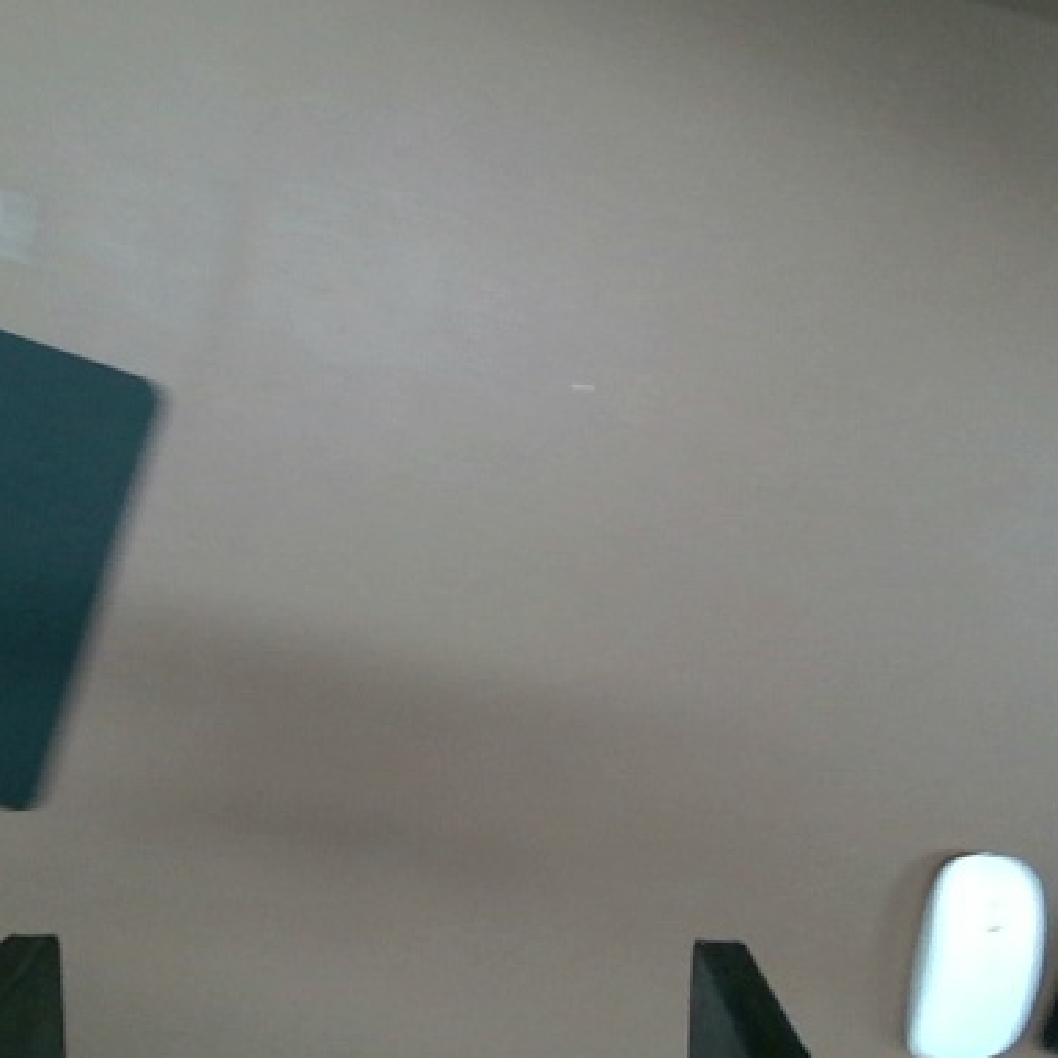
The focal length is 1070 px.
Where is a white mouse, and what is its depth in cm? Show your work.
Location: (982, 941)
Opposite edges: (918, 950), (1040, 970)
Apparent size = √((1040 − 918)² + (970 − 950)²) = 124 px
Real size ≈ 6.4 cm
Distance from the camera = focal length × real size / apparent size = 1070 × 6.4 / 124 = 55.2 cm
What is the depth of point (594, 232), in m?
0.49
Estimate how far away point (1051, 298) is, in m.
0.52
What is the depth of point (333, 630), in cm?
49.8
